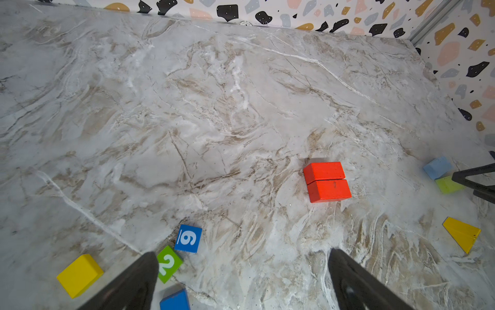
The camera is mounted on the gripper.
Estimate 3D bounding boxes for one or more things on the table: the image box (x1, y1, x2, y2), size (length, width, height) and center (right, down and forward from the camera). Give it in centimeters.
1. red block: [307, 180, 352, 203]; [6.1, 3.1, 3.0]; [13.8, 6.1, 30.1] cm
2. red block: [303, 162, 345, 184]; [6.1, 2.7, 3.0]; [13.4, 3.3, 31.4] cm

